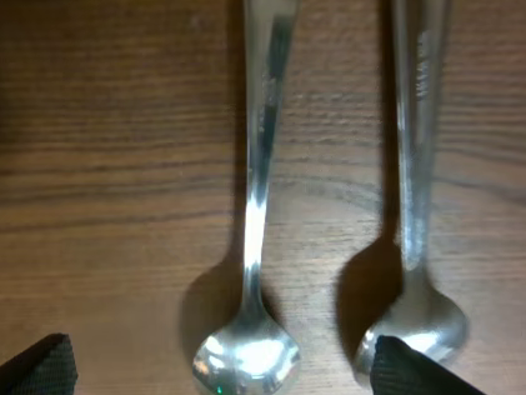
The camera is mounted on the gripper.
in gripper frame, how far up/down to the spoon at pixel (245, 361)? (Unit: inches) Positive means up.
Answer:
-2.1
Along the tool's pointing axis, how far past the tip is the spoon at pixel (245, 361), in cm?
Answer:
5.0
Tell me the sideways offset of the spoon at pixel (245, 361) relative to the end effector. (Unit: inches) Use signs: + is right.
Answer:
+0.4
